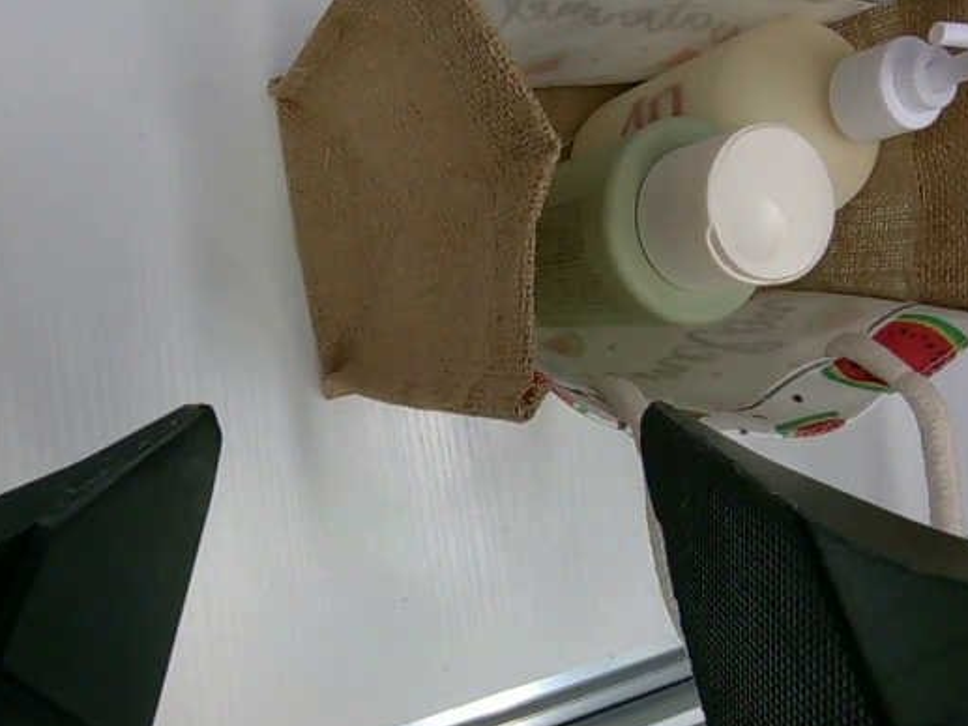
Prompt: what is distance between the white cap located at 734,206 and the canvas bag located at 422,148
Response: Somewhere around 9.4 centimeters.

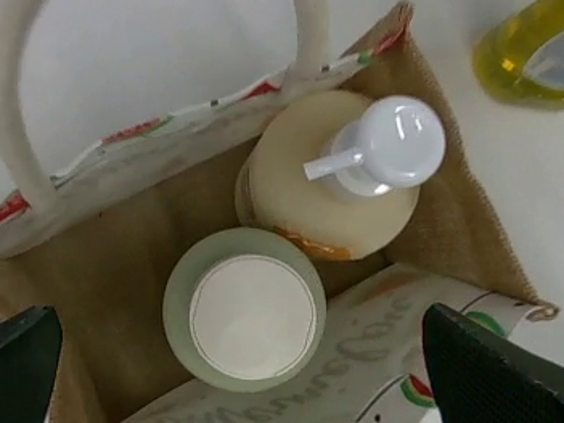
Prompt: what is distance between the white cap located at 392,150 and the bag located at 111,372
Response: Somewhere around 23.7 centimeters.

